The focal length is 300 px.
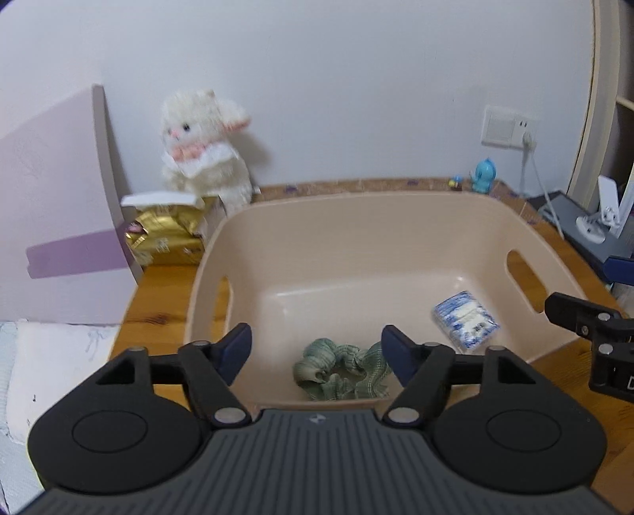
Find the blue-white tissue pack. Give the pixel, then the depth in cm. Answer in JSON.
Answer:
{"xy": [466, 321], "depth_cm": 27.6}

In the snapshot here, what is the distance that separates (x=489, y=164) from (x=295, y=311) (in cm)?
49.9

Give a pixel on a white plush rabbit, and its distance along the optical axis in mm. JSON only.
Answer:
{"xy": [206, 146], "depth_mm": 423}

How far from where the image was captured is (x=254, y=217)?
28.9 cm

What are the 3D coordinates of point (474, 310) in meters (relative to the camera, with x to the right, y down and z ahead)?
(0.170, 0.058, 0.286)

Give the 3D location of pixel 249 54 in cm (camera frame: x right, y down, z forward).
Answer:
(-12.0, -35.8, 42.5)

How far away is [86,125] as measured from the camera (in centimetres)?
39.2

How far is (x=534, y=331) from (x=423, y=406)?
24.6 centimetres

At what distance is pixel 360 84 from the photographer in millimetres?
480

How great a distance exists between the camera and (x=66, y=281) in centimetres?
53.1

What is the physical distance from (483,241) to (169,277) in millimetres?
419

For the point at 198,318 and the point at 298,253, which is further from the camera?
the point at 298,253

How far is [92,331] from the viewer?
0.596 meters

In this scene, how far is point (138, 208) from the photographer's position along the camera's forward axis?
0.389m

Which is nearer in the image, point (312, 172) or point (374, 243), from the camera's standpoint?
point (374, 243)

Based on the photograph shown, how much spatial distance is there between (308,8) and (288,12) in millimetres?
35

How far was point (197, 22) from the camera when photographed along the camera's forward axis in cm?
36.7

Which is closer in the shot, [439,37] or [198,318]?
[198,318]

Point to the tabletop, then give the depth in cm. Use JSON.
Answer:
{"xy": [166, 300], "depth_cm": 35.2}

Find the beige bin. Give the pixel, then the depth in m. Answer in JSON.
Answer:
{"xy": [396, 221], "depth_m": 0.314}

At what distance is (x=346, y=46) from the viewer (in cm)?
43.1

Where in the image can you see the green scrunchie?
(340, 372)
